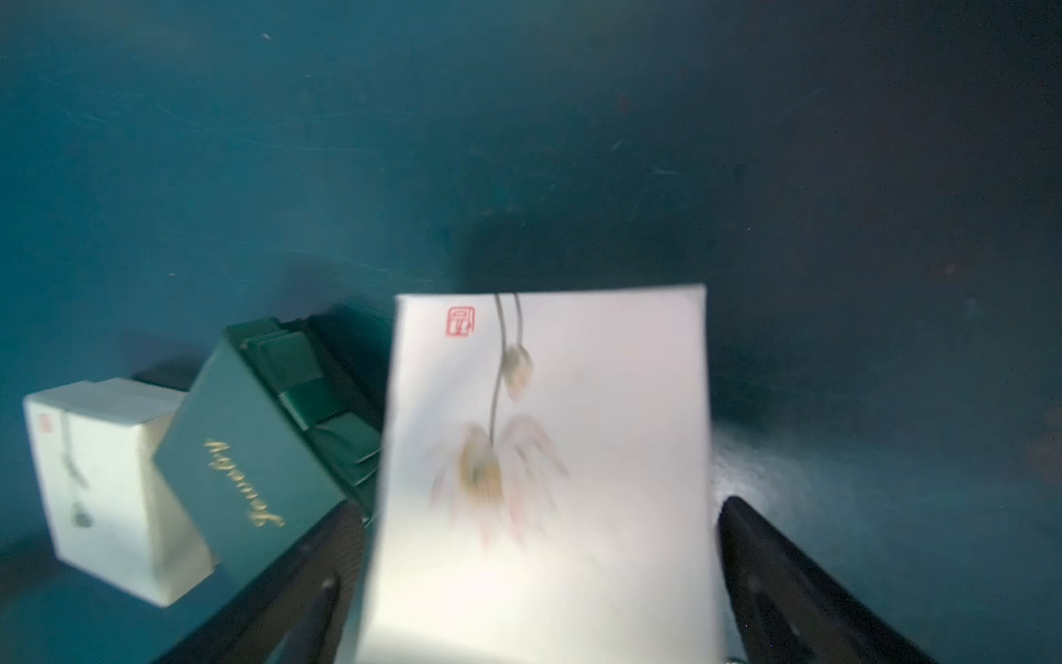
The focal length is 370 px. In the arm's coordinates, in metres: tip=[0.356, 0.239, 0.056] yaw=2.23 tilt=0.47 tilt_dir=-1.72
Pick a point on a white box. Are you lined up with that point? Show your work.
White box: at (119, 524)
Spot straight below the gripper: (548, 537)
Error right in the picture ≈ -0.217 m
Error up in the picture ≈ -0.051 m, ignoring height (the point only appears above the landing spot because of the viewpoint)
Picture right, in the arm's axes = (cos(yaw), sin(yaw)) = (cos(2.23), sin(2.23)) = (-0.612, 0.790)
Picture up, in the arm's axes = (-sin(yaw), cos(yaw)) = (-0.790, -0.612)
Move = error right · picture right + error up · picture up = -0.217 · (-0.612, 0.790) + (-0.051) · (-0.790, -0.612) = (0.173, -0.140) m
Goal = tip + move = (0.356, 0.239) + (0.173, -0.140) = (0.529, 0.099) m
Distance to move = √(0.173² + (-0.140)²) = 0.223 m
Lined up (within 0.02 m)? 0.223 ≥ 0.02, so no
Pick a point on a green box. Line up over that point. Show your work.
Green box: at (270, 444)
Spot straight below the gripper: (548, 537)
Error right in the picture ≈ -0.107 m
Error up in the picture ≈ 0.004 m
Picture right, in the arm's axes = (cos(yaw), sin(yaw)) = (cos(2.23), sin(2.23)) = (-0.612, 0.790)
Picture up, in the arm's axes = (-sin(yaw), cos(yaw)) = (-0.790, -0.612)
Move = error right · picture right + error up · picture up = -0.107 · (-0.612, 0.790) + 0.004 · (-0.790, -0.612) = (0.062, -0.087) m
Goal = tip + move = (0.356, 0.239) + (0.062, -0.087) = (0.418, 0.152) m
Distance to move = √(0.062² + (-0.087)²) = 0.107 m
Lined up before moving (within 0.02 m)? 0.107 ≥ 0.02, so no
